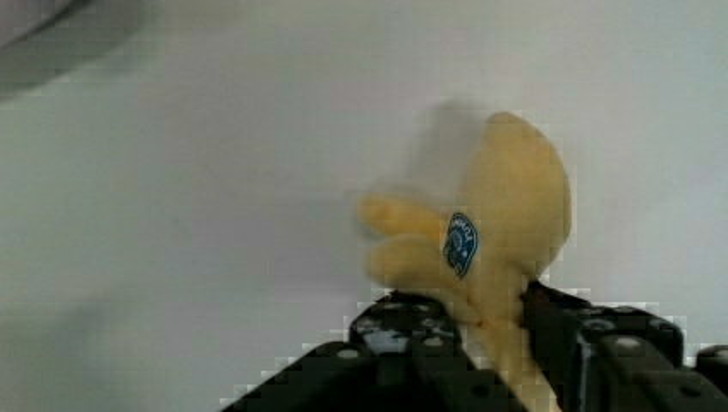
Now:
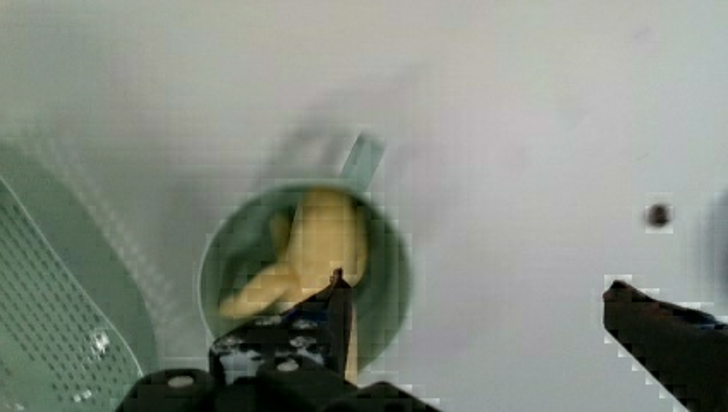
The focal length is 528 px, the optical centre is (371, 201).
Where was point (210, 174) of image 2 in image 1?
out of view
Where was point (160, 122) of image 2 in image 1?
out of view
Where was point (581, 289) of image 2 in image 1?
out of view
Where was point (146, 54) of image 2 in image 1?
out of view
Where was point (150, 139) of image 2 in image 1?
out of view
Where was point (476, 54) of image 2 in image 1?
out of view
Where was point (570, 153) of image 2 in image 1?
out of view
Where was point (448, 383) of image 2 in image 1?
out of view
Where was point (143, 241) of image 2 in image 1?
out of view
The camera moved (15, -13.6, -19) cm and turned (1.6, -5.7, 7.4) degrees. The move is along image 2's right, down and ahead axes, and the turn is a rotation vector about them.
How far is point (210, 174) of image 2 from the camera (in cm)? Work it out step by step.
Same point in image 1: out of view, so can't triangulate
Depth ~ 36.7 cm
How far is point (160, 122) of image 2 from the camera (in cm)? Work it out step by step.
Same point in image 1: out of view, so can't triangulate
Depth ~ 36.4 cm
